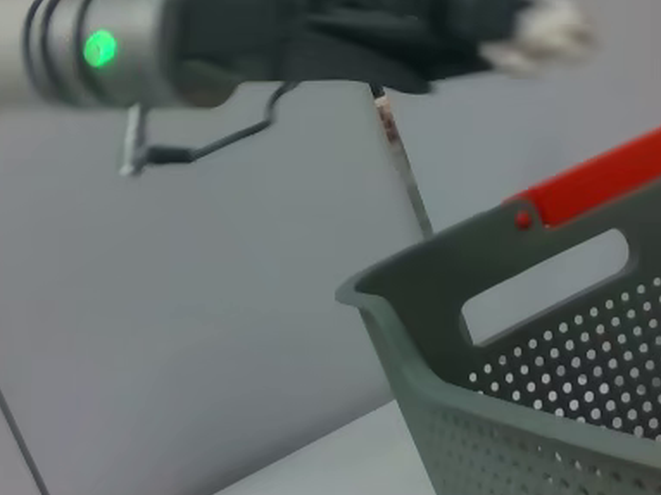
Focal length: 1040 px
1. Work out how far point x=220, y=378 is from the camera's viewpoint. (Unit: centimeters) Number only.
88.9
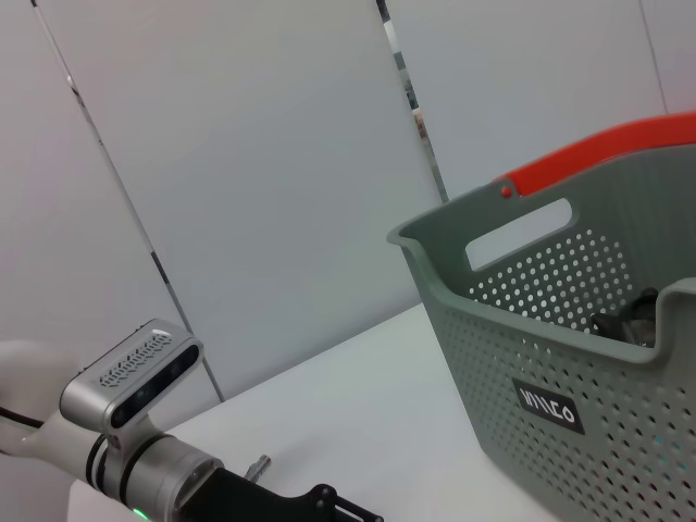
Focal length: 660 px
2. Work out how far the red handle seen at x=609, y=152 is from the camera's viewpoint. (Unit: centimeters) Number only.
55.3
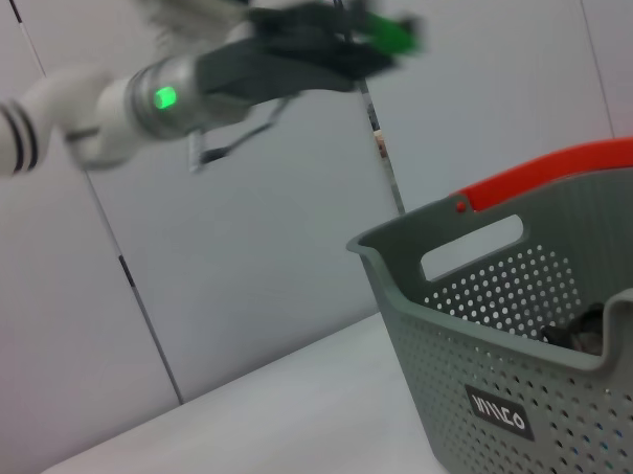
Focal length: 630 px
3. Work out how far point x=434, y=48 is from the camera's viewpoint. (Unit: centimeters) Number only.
78.2
